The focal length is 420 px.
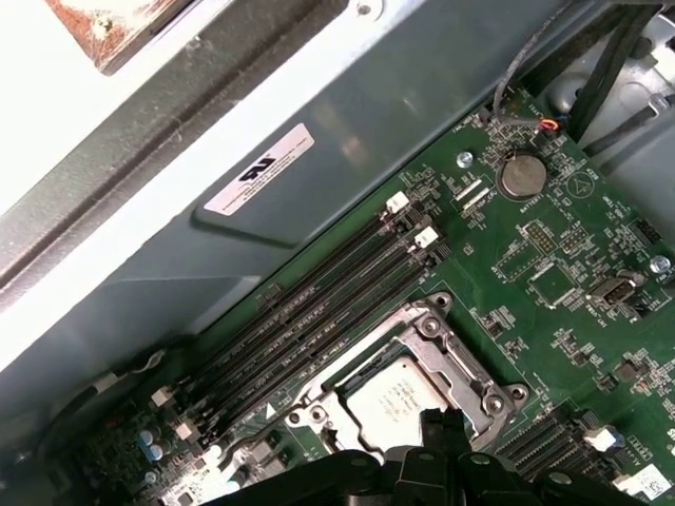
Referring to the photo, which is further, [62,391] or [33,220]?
[62,391]

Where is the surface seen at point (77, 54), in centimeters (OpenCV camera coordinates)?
(-15.5, -12.4, 24.8)

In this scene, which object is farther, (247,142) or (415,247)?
(415,247)

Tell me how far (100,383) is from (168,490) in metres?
0.081

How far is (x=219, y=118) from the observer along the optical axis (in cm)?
6.0

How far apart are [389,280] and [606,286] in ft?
0.313

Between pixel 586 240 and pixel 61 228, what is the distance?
202mm

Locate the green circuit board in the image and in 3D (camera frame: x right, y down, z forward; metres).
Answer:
(570, 317), at (0.108, 0.026, 0.190)

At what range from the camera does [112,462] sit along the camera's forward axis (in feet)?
0.721

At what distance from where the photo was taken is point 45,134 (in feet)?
0.828

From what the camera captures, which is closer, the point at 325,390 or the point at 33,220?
the point at 33,220

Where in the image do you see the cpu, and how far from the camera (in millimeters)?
(392, 399), 192 millimeters

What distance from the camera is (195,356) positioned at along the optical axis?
215 mm

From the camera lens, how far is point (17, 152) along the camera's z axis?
25.4 cm

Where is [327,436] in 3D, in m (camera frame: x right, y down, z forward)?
(-0.004, 0.085, 0.201)

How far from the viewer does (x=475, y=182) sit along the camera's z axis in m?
0.196

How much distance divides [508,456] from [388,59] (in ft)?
0.586

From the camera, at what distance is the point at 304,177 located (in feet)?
0.409

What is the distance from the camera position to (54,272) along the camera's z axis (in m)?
0.063
